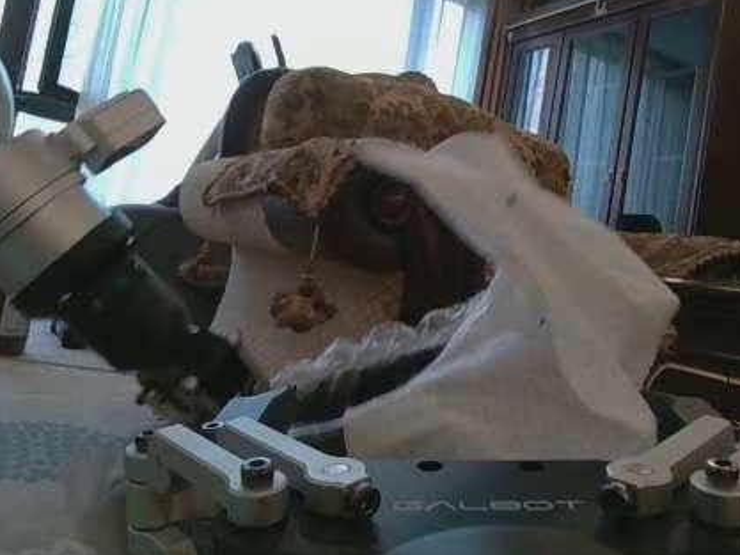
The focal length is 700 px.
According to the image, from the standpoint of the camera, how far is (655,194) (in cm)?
312.4

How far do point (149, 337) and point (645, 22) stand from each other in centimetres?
344.4

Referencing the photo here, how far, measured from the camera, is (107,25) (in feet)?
10.98

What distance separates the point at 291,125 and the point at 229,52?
2.17 meters

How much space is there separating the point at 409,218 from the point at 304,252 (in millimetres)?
196

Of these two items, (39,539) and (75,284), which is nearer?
(75,284)

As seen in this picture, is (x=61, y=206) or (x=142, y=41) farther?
(x=142, y=41)

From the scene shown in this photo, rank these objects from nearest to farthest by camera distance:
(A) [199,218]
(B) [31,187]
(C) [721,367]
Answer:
(B) [31,187] → (C) [721,367] → (A) [199,218]

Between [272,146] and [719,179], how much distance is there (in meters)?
2.13

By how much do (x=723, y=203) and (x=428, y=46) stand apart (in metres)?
2.01

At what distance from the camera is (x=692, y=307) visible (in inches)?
30.67

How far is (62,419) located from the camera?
64.70 inches

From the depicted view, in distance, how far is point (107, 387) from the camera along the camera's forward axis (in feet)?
6.66

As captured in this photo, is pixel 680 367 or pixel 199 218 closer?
pixel 680 367

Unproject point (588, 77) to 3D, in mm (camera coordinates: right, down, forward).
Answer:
(1167, -1075, 3589)

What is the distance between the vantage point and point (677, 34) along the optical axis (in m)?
3.07

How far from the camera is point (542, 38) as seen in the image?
3.89m

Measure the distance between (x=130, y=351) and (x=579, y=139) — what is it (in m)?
3.53

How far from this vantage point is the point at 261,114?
6.062 ft

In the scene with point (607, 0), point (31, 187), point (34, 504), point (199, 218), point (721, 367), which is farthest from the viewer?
point (607, 0)

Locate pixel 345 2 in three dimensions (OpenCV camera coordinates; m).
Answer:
(-0.141, -1.566, 3.898)

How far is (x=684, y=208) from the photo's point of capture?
289.6 cm

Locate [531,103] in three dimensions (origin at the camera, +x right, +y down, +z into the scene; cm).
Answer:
(95.5, -103.1, 401.0)
